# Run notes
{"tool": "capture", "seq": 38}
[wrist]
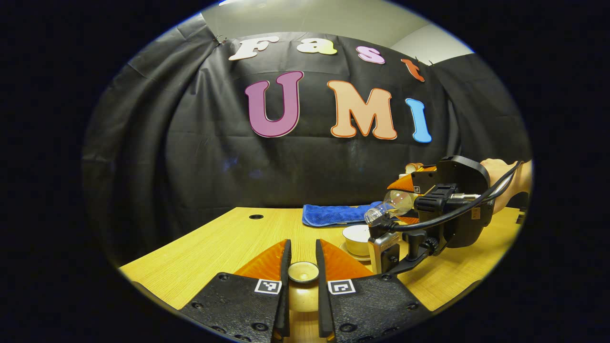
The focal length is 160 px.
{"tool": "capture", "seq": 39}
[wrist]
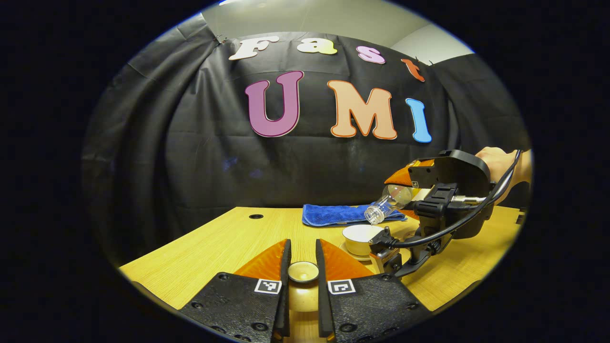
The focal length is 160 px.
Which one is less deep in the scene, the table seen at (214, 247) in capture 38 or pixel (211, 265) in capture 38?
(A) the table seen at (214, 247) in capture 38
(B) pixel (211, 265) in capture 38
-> (B) pixel (211, 265) in capture 38
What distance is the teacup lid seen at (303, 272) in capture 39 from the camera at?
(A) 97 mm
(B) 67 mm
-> (A) 97 mm
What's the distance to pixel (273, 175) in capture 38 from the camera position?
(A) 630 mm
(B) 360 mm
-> (A) 630 mm
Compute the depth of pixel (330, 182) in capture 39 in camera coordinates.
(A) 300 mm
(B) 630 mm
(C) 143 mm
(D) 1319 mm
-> (B) 630 mm
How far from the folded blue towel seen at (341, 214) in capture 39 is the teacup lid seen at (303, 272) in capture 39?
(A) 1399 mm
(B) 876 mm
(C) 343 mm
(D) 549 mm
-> (C) 343 mm
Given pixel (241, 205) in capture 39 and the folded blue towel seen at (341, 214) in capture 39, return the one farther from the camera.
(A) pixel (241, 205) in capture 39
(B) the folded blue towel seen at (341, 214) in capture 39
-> (A) pixel (241, 205) in capture 39
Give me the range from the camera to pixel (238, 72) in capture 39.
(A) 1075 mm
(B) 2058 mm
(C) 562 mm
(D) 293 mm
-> (C) 562 mm
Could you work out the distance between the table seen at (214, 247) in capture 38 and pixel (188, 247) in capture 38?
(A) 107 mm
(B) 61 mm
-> (B) 61 mm
